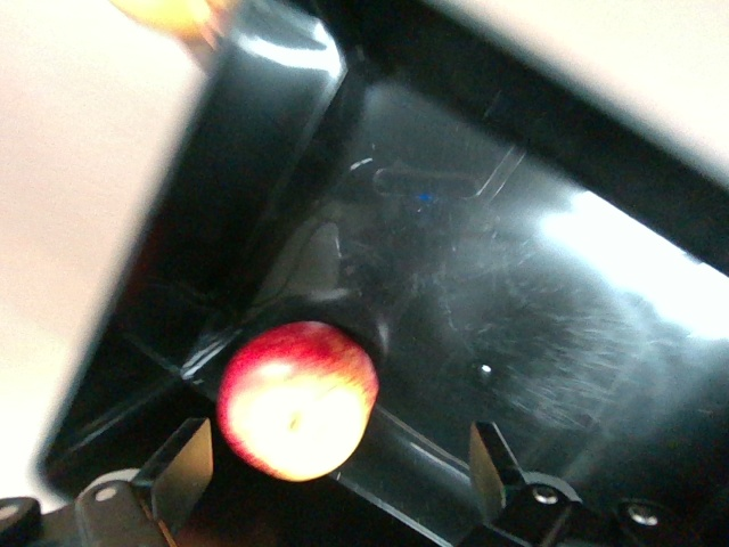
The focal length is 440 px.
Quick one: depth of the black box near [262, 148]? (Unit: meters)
0.205 m
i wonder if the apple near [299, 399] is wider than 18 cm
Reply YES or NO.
NO
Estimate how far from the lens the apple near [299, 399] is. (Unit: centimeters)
20.2 cm
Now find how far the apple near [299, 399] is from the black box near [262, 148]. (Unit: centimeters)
11.7 cm
